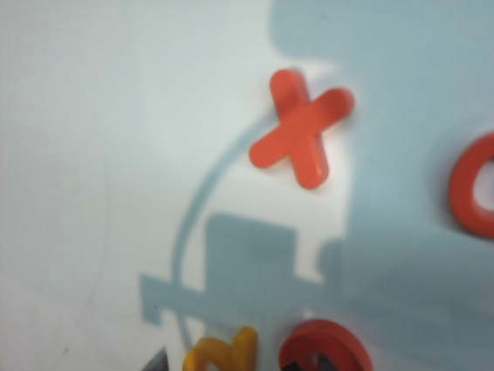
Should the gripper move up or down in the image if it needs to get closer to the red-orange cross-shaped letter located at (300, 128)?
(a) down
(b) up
b

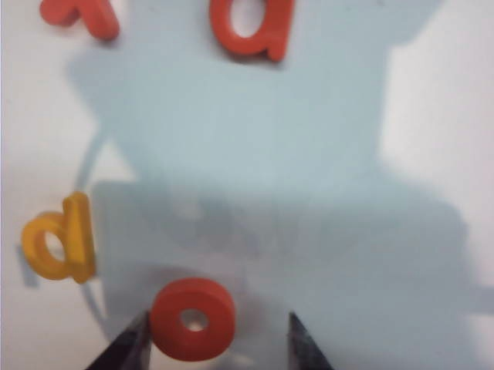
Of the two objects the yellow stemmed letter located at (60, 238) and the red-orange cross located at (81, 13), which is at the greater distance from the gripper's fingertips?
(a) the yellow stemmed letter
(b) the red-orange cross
b

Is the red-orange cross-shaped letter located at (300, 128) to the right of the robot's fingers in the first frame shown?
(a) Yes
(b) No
a

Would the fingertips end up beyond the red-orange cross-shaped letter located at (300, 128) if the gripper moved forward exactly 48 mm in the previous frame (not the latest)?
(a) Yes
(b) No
a

